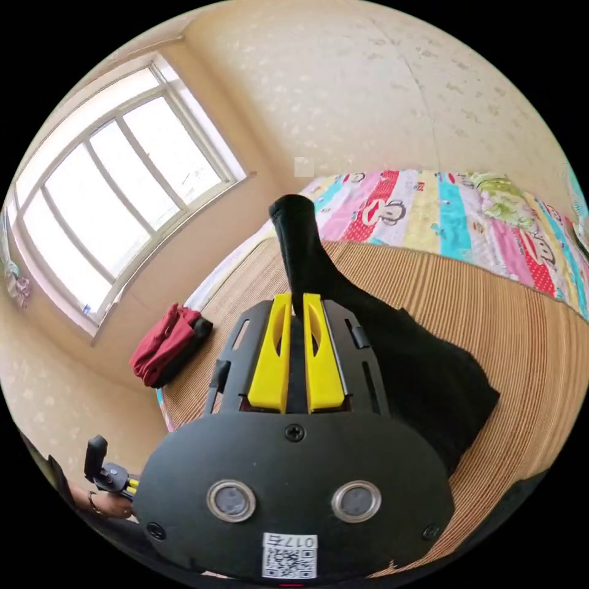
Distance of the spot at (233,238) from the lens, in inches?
The spot at (233,238) sits about 54.8 in away.
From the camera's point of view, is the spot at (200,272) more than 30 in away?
yes
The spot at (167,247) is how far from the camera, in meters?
Roughly 1.052 m.
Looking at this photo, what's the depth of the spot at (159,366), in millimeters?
I'd say 501 mm.
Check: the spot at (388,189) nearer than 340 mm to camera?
no
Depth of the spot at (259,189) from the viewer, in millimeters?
It's 1413 mm away.
